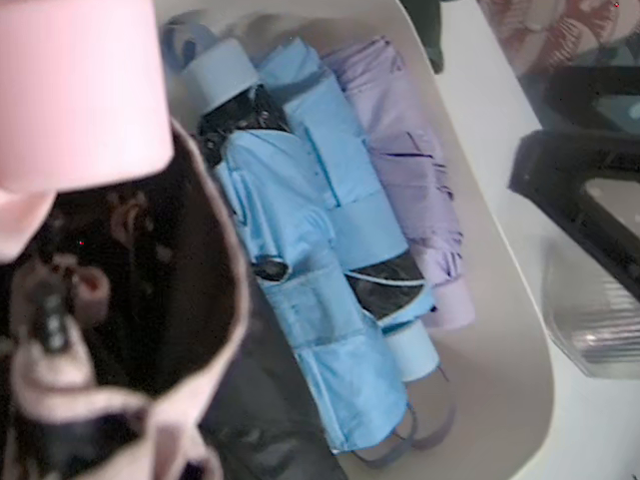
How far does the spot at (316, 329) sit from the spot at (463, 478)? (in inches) 3.9
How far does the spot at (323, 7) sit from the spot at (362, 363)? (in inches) 7.7
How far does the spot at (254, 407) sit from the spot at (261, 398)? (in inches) 0.2
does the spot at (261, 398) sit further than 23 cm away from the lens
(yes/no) yes
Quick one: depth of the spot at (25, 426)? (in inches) 2.6
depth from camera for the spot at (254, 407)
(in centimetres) 29.7
